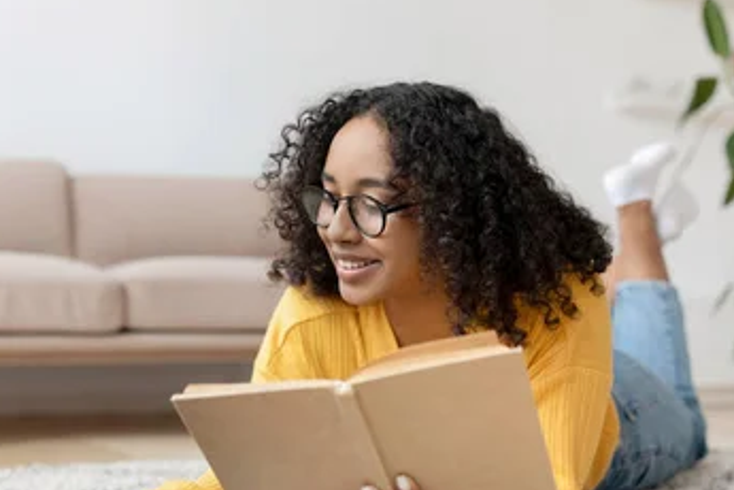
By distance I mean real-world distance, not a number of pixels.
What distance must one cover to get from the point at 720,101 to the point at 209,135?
199 centimetres

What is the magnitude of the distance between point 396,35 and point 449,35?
21 cm

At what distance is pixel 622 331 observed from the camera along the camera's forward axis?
2.17 metres

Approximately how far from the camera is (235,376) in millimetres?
3877

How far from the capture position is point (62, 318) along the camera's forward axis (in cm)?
281

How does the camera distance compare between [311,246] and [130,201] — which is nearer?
[311,246]

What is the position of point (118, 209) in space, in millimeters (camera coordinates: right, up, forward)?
(-723, 102, 3524)

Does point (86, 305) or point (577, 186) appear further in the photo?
point (577, 186)

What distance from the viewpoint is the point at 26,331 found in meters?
2.78

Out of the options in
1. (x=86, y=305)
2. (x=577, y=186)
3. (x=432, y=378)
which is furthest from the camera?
(x=577, y=186)

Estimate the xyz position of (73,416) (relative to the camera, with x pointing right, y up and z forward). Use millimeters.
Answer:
(-891, -520, 3677)

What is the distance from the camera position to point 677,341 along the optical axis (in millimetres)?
2110

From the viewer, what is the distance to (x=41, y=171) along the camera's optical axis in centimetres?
350

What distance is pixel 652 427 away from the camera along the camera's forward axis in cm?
184

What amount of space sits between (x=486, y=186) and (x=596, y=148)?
3.19m

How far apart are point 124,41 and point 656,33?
1.99 meters

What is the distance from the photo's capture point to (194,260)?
310 cm

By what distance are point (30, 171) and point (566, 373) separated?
8.15 feet

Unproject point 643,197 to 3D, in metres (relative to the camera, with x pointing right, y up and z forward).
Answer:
(0.55, 0.10, 2.41)

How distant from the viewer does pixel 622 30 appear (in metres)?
4.52

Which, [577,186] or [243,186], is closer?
[243,186]

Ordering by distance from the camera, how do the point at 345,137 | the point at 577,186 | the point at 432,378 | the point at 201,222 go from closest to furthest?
the point at 432,378, the point at 345,137, the point at 201,222, the point at 577,186

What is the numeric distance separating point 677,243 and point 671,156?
77.8 inches
